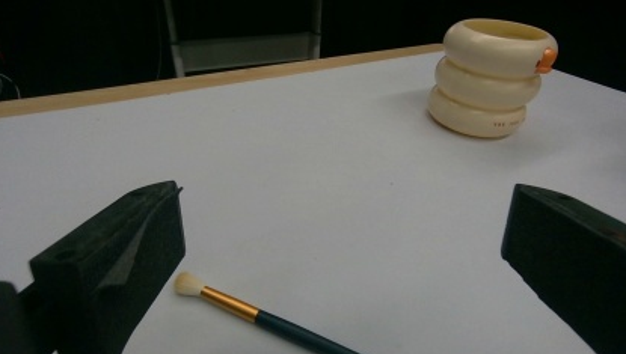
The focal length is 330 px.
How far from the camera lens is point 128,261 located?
6.4cm

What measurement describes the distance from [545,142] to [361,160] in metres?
0.212

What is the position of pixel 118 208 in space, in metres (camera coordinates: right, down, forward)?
(-0.042, 0.007, 0.070)

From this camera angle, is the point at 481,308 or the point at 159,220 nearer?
the point at 159,220

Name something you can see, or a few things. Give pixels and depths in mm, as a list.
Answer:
- brush (263, 317): 171 mm

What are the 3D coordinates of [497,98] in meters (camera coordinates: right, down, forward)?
(0.177, -0.076, 0.316)

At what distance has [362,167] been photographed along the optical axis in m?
0.295

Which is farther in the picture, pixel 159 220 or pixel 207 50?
pixel 207 50

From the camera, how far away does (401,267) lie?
211 mm

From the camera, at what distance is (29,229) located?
8.46 inches

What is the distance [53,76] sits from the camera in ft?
4.792

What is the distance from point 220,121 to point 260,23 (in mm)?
1558

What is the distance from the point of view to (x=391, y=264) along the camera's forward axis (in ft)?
0.695

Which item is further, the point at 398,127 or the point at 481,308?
the point at 398,127

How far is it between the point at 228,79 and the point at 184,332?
0.380 meters

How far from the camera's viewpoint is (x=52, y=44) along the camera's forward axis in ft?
4.531

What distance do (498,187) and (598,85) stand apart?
38.4 centimetres

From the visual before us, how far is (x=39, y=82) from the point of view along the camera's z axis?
1.488 metres
